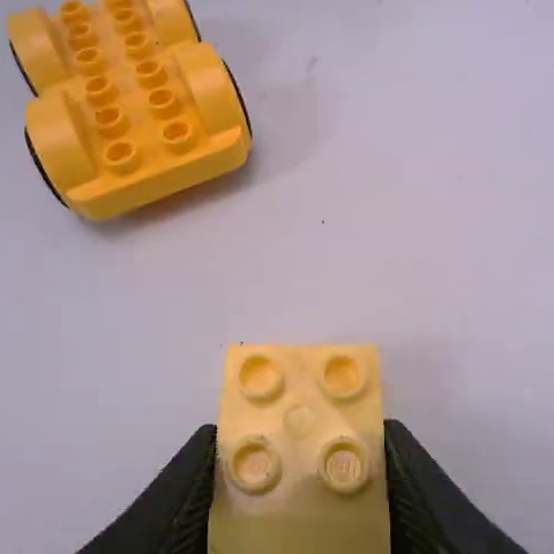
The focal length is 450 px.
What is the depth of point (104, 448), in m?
0.107
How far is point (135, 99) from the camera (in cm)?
13.1
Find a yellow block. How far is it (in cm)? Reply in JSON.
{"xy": [128, 133], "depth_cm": 12.7}
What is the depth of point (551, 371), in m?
0.108
